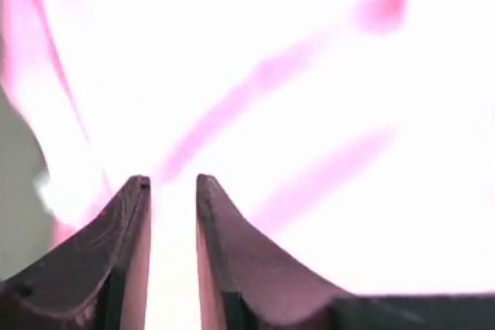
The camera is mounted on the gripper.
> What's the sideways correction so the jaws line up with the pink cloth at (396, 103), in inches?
4.6 inches right
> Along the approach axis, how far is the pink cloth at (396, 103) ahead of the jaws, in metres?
0.108 metres
